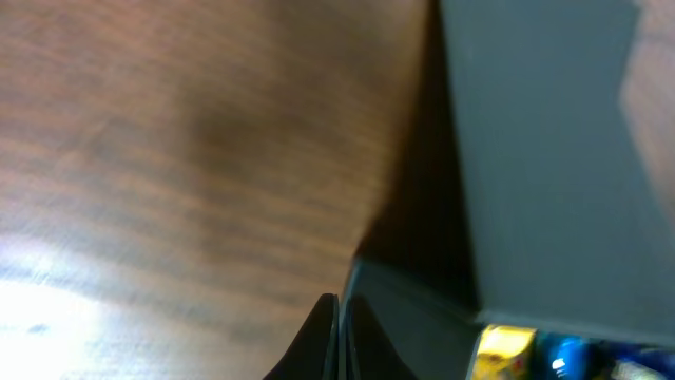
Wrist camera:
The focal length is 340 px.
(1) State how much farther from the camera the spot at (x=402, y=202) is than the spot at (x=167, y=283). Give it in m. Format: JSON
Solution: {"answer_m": 0.049}
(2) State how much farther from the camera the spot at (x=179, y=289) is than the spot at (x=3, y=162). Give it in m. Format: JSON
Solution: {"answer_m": 0.029}
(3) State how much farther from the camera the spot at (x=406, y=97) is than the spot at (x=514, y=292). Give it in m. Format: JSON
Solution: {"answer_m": 0.059}
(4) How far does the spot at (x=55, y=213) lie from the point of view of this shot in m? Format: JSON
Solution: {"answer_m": 0.121}
